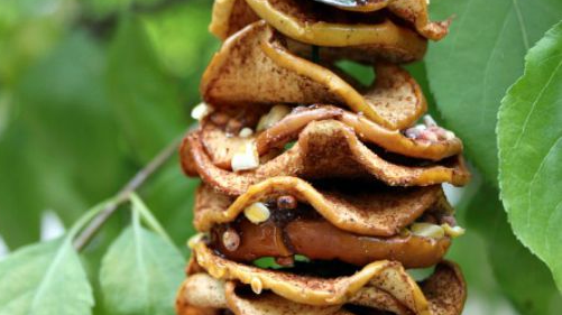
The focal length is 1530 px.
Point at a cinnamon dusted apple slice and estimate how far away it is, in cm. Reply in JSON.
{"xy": [315, 158], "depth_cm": 29.0}
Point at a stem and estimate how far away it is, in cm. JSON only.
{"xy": [125, 194], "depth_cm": 37.4}
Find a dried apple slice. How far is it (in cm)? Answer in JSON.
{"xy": [348, 287], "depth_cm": 28.1}
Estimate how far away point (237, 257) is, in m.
0.299
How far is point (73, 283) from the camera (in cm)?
34.5
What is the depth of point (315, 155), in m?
0.289
